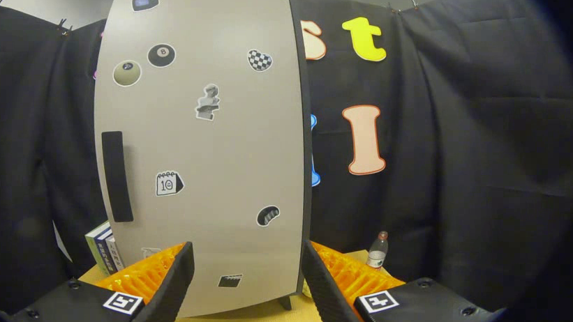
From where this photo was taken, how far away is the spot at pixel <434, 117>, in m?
0.906 m

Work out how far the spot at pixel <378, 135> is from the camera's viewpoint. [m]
0.922 m

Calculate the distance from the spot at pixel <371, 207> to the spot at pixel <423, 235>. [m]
0.362 m

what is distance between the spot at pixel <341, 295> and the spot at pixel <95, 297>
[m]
0.103 m

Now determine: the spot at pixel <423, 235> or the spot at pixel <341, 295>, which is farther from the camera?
the spot at pixel <423, 235>

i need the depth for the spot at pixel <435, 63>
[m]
0.844 m

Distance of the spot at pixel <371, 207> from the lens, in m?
0.944 m

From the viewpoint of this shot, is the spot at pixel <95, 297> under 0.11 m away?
yes

